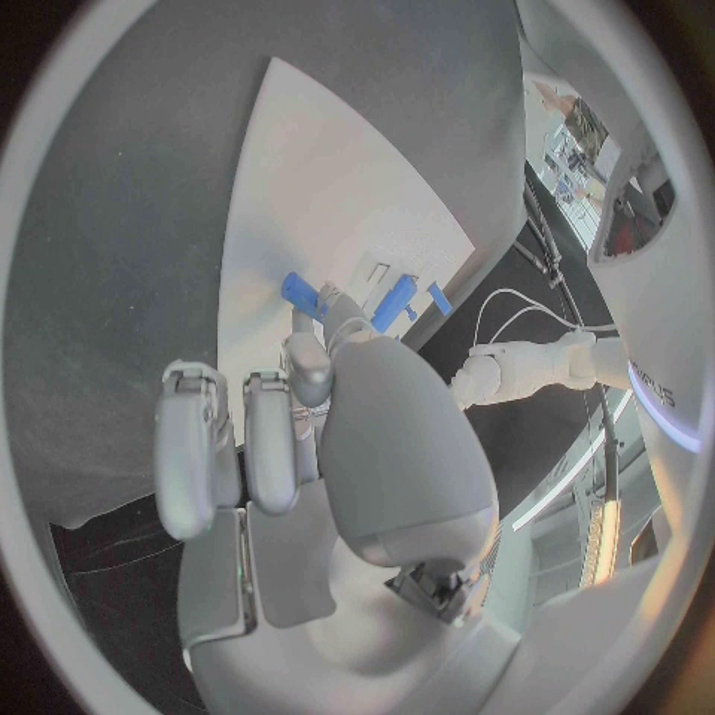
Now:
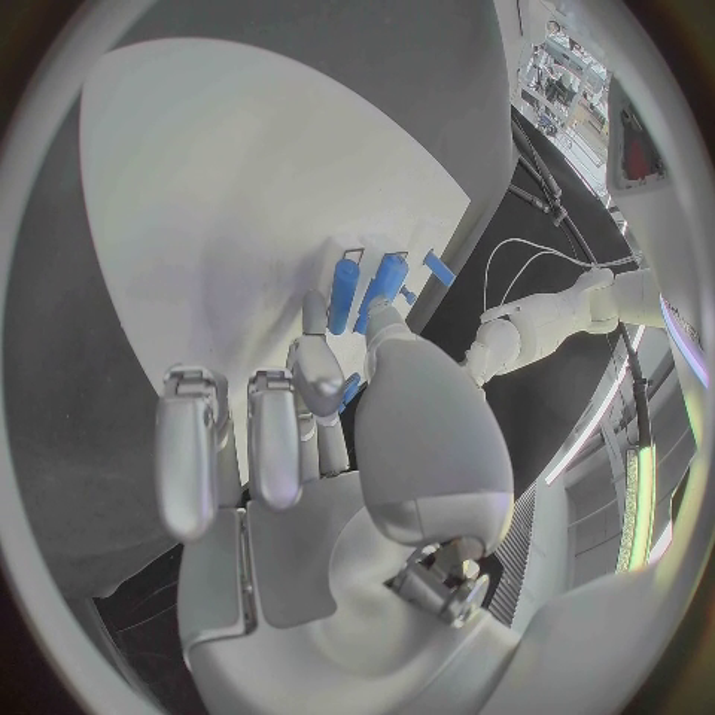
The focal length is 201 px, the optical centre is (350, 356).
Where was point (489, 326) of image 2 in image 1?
[475, 360]
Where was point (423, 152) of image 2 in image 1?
[443, 206]
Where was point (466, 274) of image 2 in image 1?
[464, 311]
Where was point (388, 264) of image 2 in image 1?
[403, 282]
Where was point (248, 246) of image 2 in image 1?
[320, 239]
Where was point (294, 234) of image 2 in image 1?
[348, 241]
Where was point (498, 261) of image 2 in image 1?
[492, 306]
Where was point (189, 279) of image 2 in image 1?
[280, 245]
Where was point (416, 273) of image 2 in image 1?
[421, 297]
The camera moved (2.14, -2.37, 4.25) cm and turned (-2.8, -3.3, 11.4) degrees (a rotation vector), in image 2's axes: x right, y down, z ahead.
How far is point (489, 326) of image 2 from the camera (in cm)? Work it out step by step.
In image 1: (475, 360)
Lens distortion: too large to triangulate
Depth ≈ 35.1 cm
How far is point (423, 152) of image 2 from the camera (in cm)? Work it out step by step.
In image 1: (443, 206)
Lens distortion: too large to triangulate
Depth ≈ 11.7 cm
